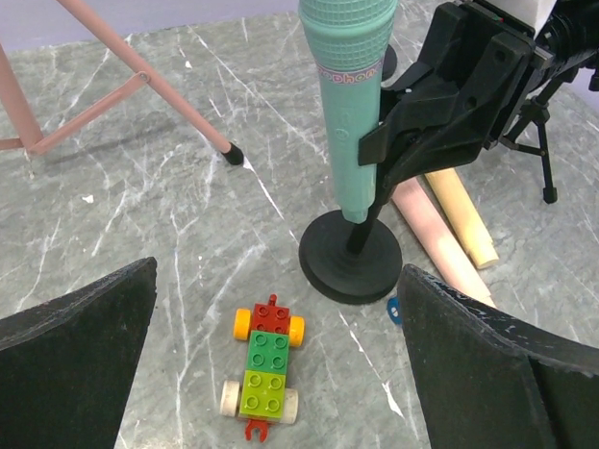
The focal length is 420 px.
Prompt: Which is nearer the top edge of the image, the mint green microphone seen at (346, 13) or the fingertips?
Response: The mint green microphone seen at (346, 13).

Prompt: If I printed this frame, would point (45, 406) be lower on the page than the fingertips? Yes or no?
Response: Yes.

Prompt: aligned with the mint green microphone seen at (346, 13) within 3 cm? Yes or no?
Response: no

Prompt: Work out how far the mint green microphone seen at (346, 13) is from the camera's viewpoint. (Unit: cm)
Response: About 18.3 cm.

